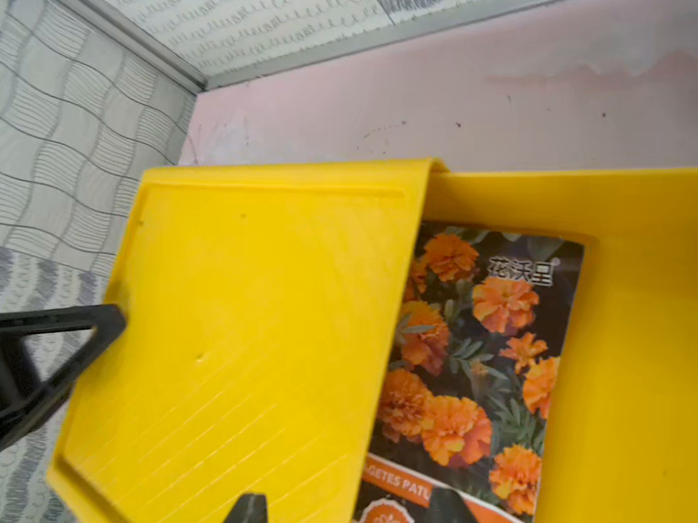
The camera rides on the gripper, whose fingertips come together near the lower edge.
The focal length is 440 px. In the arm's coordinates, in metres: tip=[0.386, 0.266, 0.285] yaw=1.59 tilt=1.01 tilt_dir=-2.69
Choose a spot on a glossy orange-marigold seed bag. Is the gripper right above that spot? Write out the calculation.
Glossy orange-marigold seed bag: at (467, 356)
Where the gripper would land: (487, 497)
Gap right in the picture ≈ -0.001 m
Gap up in the picture ≈ 0.051 m
Picture right, in the arm's axes = (cos(yaw), sin(yaw)) = (cos(1.59), sin(1.59)) = (-0.019, 1.000)
Picture up, in the arm's axes = (-sin(yaw), cos(yaw)) = (-1.000, -0.019)
Move = gap right × picture right + gap up × picture up = -0.001 × (-0.019, 1.000) + 0.051 × (-1.000, -0.019) = (-0.051, -0.002) m
Goal = tip + move = (0.386, 0.266) + (-0.051, -0.002) = (0.335, 0.264) m
Distance to move = √((-0.051)² + (-0.002)²) = 0.051 m
Lined up (within 0.02 m)? 0.051 ≥ 0.02, so no
